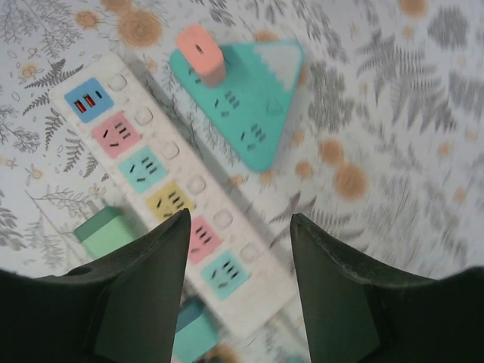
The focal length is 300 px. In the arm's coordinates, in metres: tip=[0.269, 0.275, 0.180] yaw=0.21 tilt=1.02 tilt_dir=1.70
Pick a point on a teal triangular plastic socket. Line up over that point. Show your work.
Teal triangular plastic socket: pixel (249, 105)
Going straight down, the gripper lands at: (223, 221)
Offset right in the picture ≈ 0.023 m
Offset up in the picture ≈ 0.115 m
Picture right, in the arm's axes = (cos(yaw), sin(yaw)) = (cos(0.21), sin(0.21)) = (0.978, 0.208)
Picture up, in the arm's axes = (-sin(yaw), cos(yaw)) = (-0.208, 0.978)
Move = offset right × picture right + offset up × picture up = 0.023 × (0.978, 0.208) + 0.115 × (-0.208, 0.978) = (-0.001, 0.117) m
New position = tip + move = (0.269, 0.275) + (-0.001, 0.117) = (0.268, 0.392) m
Distance to move = √((-0.001)² + 0.117²) = 0.117 m
Lined up to begin with (within 0.02 m)? 0.117 ≥ 0.02, so no
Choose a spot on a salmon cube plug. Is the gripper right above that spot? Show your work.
Salmon cube plug: pixel (201, 53)
Going straight down, the gripper lands at: (223, 221)
Offset right in the picture ≈ -0.024 m
Offset up in the picture ≈ 0.142 m
Picture right, in the arm's axes = (cos(yaw), sin(yaw)) = (cos(0.21), sin(0.21)) = (0.978, 0.208)
Picture up, in the arm's axes = (-sin(yaw), cos(yaw)) = (-0.208, 0.978)
Move = offset right × picture right + offset up × picture up = -0.024 × (0.978, 0.208) + 0.142 × (-0.208, 0.978) = (-0.053, 0.134) m
New position = tip + move = (0.269, 0.275) + (-0.053, 0.134) = (0.216, 0.409) m
Distance to move = √((-0.053)² + 0.134²) = 0.144 m
Lined up (within 0.02 m)? 0.144 ≥ 0.02, so no
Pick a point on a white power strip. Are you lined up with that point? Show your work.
White power strip: pixel (162, 151)
Going straight down, the gripper lands at: (223, 221)
Offset right in the picture ≈ -0.060 m
Offset up in the picture ≈ 0.066 m
Picture right, in the arm's axes = (cos(yaw), sin(yaw)) = (cos(0.21), sin(0.21)) = (0.978, 0.208)
Picture up, in the arm's axes = (-sin(yaw), cos(yaw)) = (-0.208, 0.978)
Move = offset right × picture right + offset up × picture up = -0.060 × (0.978, 0.208) + 0.066 × (-0.208, 0.978) = (-0.072, 0.052) m
New position = tip + move = (0.269, 0.275) + (-0.072, 0.052) = (0.197, 0.327) m
Distance to move = √((-0.072)² + 0.052²) = 0.089 m
Lined up (within 0.02 m)? 0.089 ≥ 0.02, so no
